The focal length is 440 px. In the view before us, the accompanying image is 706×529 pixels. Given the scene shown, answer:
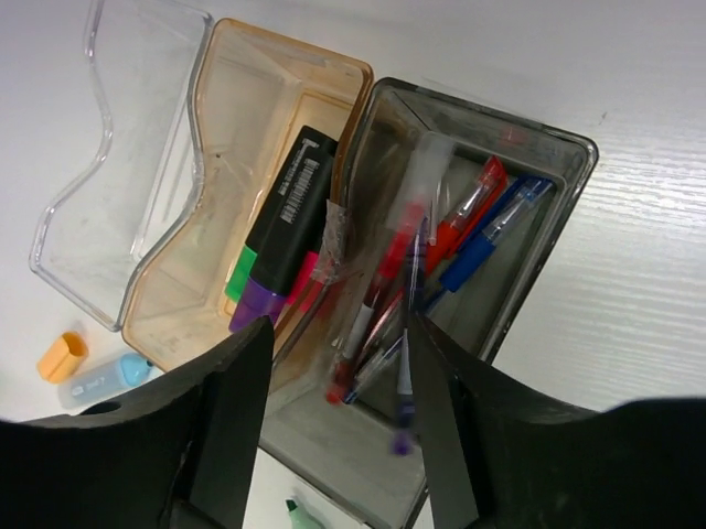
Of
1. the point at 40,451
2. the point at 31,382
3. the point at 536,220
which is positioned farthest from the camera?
the point at 31,382

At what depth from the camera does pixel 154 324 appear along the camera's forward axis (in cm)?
22.5

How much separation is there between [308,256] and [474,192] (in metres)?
0.084

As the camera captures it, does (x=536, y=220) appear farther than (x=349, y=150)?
Yes

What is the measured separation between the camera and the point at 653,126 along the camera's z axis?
0.585ft

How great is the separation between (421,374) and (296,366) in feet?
0.298

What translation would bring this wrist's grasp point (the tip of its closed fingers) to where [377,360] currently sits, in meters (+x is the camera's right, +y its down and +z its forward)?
(0.017, 0.028, 0.071)

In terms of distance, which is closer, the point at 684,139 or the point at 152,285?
the point at 684,139

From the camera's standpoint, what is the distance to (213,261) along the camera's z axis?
25.4cm

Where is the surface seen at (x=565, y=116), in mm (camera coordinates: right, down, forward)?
(93, -67, 191)

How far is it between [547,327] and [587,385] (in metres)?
0.030

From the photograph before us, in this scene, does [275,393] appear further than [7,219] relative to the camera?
No

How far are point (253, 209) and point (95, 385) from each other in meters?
0.177

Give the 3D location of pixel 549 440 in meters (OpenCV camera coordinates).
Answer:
(0.020, 0.018, 0.044)

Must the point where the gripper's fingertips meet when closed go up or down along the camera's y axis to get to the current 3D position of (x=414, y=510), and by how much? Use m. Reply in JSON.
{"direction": "down", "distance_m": 0.073}

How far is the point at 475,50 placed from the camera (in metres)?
0.205

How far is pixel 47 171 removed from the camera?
1.119 ft

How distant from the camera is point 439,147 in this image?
189 mm

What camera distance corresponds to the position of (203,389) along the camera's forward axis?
8.5 cm

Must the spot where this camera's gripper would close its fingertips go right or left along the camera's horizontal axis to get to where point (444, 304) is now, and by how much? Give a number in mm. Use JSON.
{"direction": "right", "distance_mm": 48}

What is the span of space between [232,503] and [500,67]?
0.203 m

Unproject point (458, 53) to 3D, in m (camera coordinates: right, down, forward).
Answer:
(0.050, -0.103, 0.208)

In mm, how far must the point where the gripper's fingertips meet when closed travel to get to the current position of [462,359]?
58

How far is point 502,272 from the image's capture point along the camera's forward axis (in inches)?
8.00

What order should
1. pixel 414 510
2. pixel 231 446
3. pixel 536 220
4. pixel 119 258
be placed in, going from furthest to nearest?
pixel 119 258 > pixel 536 220 > pixel 414 510 > pixel 231 446

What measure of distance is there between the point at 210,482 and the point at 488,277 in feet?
0.510

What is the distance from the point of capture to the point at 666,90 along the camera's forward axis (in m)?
0.176
